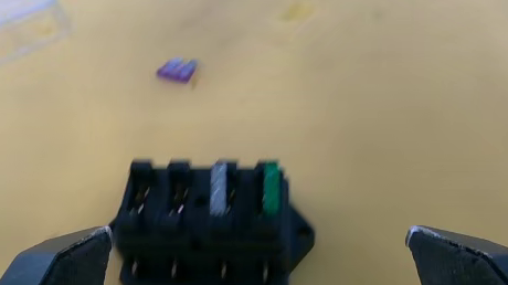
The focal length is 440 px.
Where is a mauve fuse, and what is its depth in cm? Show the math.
Pixel: (176, 70)
Edges: (159, 68), (195, 72)
Size in pixels = √((195 - 159)² + (72 - 68)²) = 36 px
Physical size ≈ 2.1 cm
Depth = focal length × physical size / size in pixels = 440 × 2.1 / 36 = 25.7 cm
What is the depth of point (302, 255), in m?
0.17
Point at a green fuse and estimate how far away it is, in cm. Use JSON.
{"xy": [272, 188], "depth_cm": 14.7}
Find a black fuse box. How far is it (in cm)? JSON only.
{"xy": [207, 233], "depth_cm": 15.0}
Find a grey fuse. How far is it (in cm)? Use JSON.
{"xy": [219, 188], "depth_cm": 15.1}
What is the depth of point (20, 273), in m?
0.07
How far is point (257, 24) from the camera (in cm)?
26.1
